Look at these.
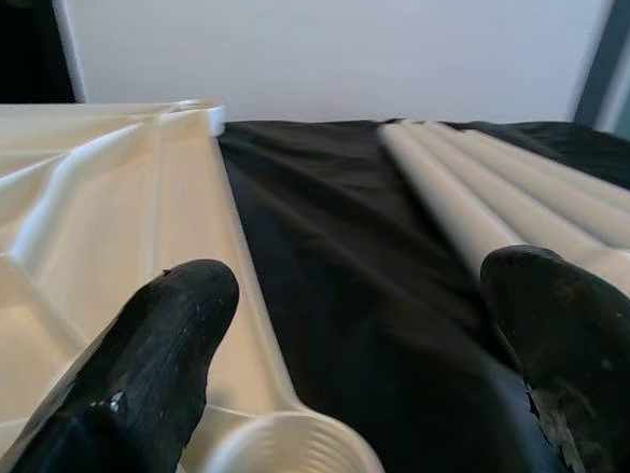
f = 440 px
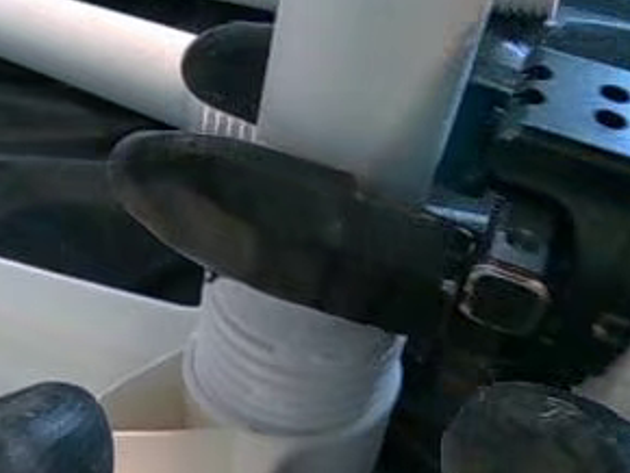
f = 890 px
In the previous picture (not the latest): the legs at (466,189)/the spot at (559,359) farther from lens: the legs at (466,189)
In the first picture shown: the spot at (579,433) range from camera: 6.8 cm
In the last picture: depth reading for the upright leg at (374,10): 15.0 cm
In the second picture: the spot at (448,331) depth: 16.2 cm
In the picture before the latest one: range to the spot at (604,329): 6.4 cm
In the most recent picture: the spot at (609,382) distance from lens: 16.2 cm
